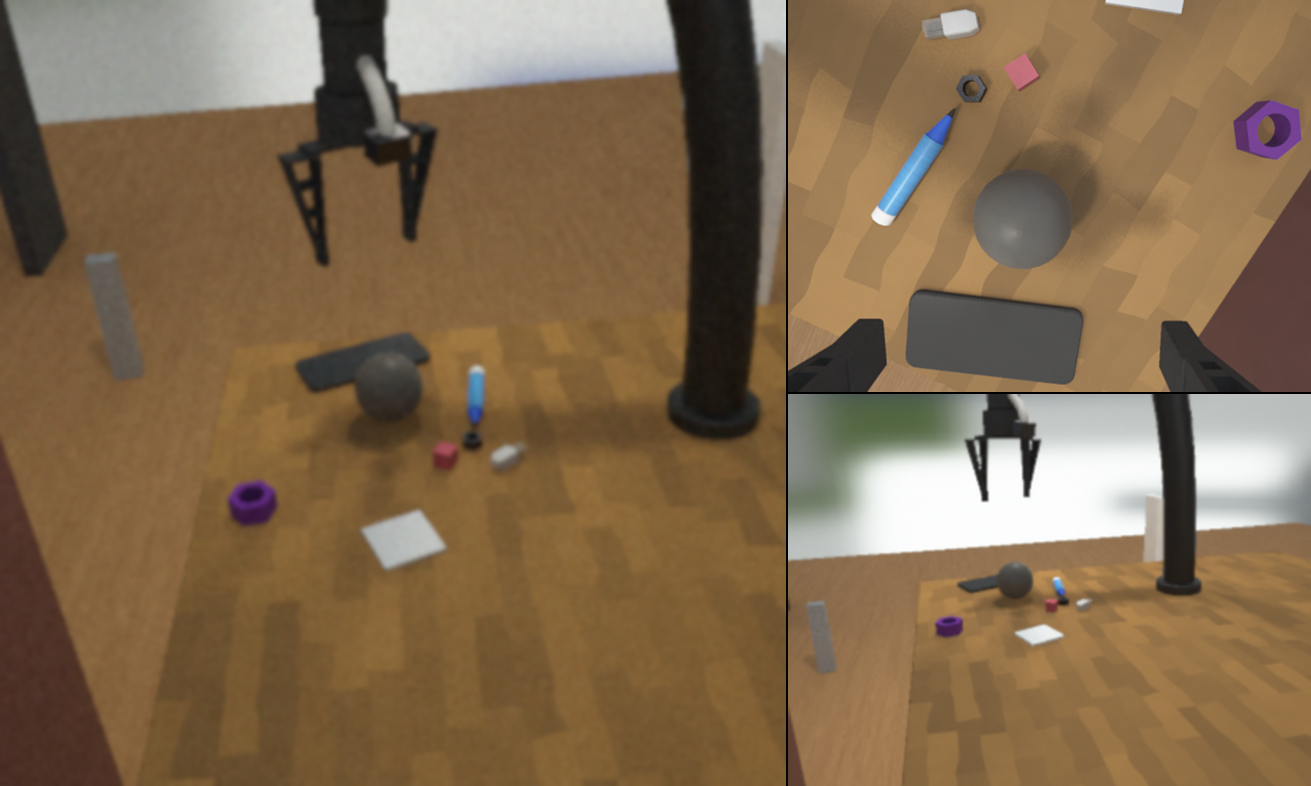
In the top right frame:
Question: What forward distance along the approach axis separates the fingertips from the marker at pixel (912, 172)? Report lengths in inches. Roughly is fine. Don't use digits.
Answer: seven inches

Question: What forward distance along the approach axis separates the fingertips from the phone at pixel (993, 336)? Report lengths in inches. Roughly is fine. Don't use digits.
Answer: seven inches

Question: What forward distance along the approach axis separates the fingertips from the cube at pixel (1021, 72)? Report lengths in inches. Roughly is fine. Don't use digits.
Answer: seven inches

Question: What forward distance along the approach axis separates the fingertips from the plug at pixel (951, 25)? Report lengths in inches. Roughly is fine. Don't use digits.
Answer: seven inches

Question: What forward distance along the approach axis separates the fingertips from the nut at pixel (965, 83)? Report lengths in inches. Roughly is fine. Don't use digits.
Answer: seven inches

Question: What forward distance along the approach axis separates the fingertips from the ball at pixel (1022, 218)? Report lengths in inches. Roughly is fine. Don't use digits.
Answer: five inches

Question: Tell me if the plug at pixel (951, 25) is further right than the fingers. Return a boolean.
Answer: false

